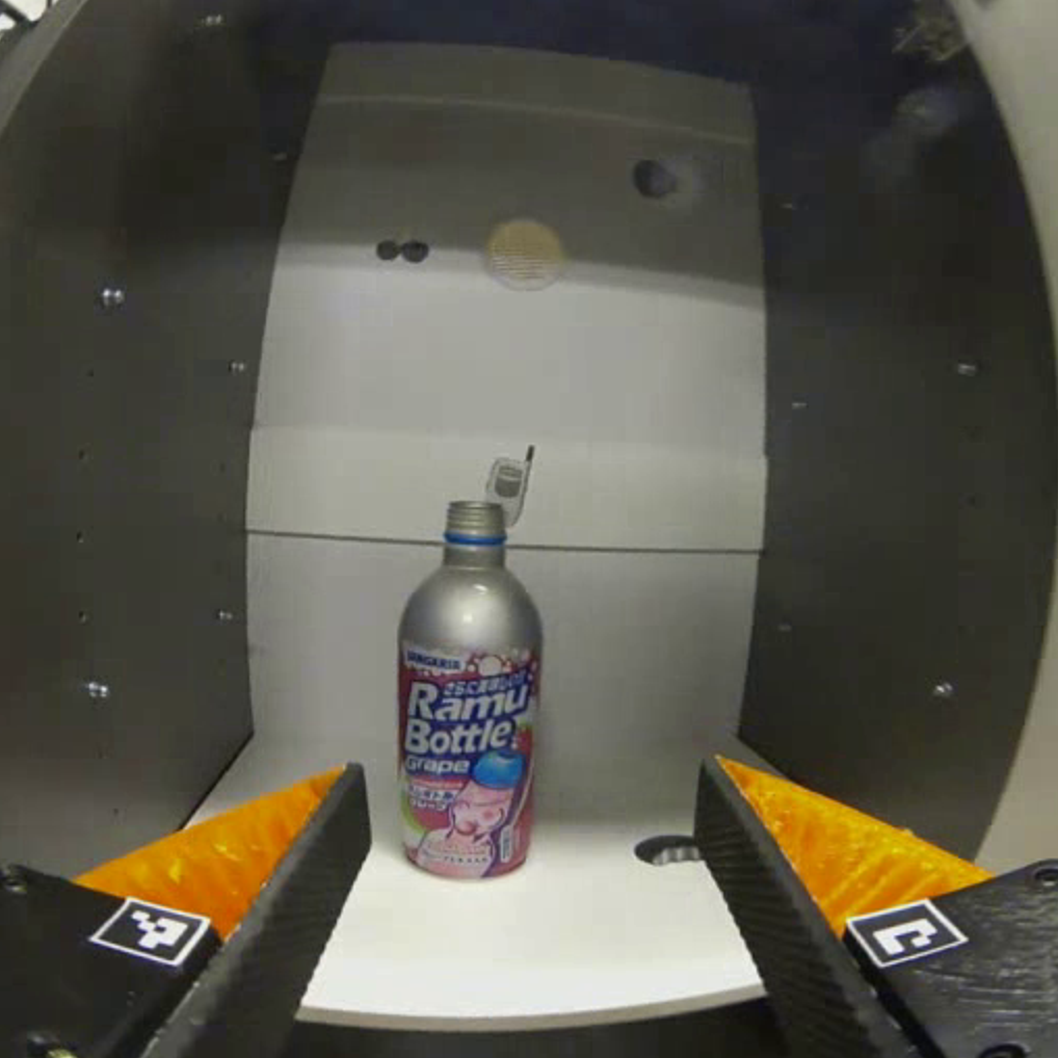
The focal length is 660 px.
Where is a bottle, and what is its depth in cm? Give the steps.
Location: (462, 707)
Endpoints: (400, 687), (537, 692)
Span in the image = sqrt((537 - 400)^2 + (692 - 687)^2) = 137 px
Real span ≈ 5.4 cm
Depth = focal length * real span / span in the image = 660 * 5.4 / 137 = 26.0 cm
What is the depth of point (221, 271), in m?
0.296
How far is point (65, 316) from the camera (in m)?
0.161
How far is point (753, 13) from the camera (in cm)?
31.4
